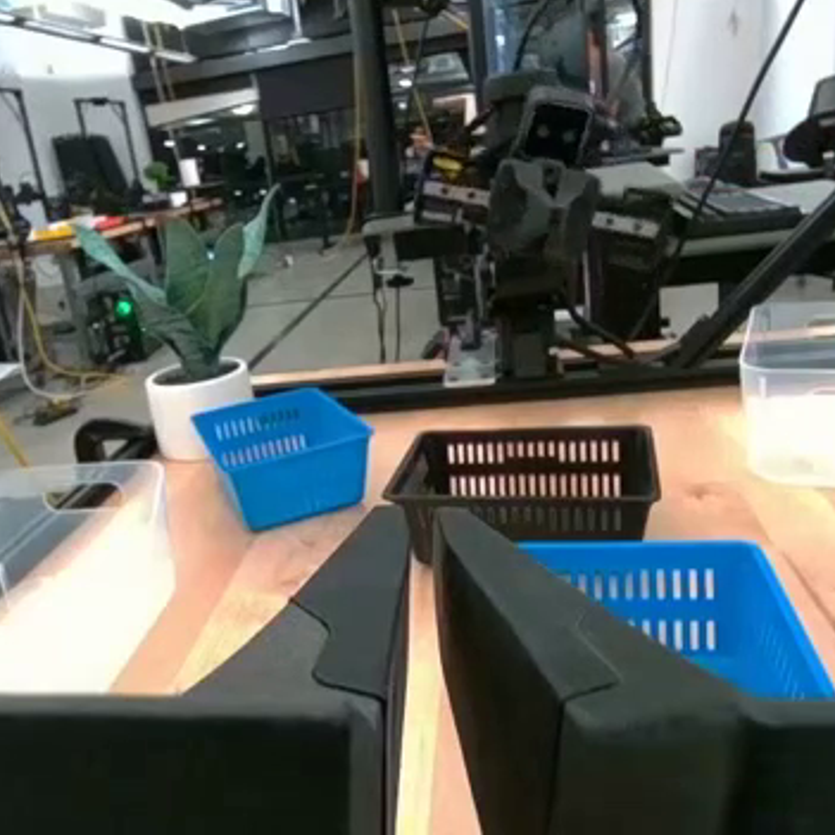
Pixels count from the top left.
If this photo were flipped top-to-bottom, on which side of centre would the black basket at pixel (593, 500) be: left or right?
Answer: right
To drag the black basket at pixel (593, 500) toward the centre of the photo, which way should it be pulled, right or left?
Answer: left
